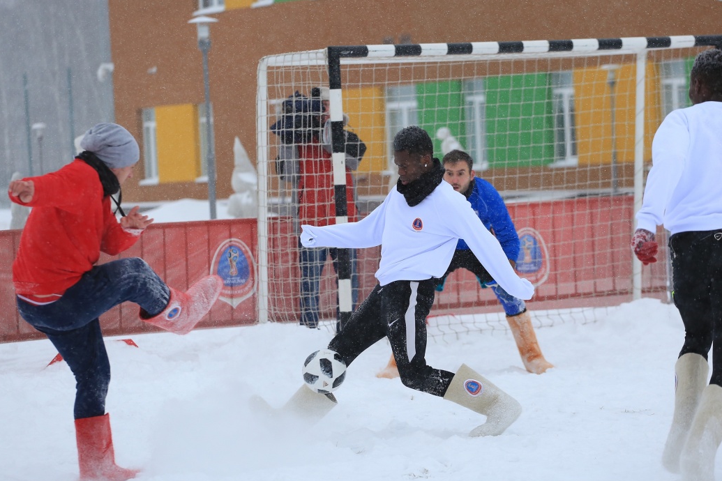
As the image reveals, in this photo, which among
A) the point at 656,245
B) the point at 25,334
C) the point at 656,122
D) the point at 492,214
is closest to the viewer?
the point at 656,245

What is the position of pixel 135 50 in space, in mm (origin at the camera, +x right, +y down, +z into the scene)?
(-6592, -5562, 49277)

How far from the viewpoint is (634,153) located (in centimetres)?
1807

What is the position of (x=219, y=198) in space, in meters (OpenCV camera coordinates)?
(-3.93, -1.17, 46.76)

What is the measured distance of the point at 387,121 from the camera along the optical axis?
32518mm

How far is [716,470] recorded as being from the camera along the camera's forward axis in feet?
23.7

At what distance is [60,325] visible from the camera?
23.7 feet

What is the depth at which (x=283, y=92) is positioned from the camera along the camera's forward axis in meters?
16.9

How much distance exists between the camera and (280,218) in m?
15.4

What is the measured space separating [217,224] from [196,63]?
31.4m

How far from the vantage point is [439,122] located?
109ft

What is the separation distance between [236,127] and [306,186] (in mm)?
31004

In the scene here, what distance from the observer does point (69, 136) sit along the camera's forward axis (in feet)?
237

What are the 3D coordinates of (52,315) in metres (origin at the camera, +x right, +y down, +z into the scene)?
(-1.31, 0.32, 7.18)

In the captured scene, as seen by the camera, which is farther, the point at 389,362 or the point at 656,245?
the point at 389,362

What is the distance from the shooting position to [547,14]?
119ft

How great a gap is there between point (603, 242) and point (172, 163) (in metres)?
31.3

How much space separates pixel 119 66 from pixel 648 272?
33610 millimetres

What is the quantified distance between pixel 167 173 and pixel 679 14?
19.7m

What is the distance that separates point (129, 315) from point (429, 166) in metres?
7.80

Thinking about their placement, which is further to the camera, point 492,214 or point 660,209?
point 492,214

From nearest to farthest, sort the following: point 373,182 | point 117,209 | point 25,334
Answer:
point 117,209
point 25,334
point 373,182
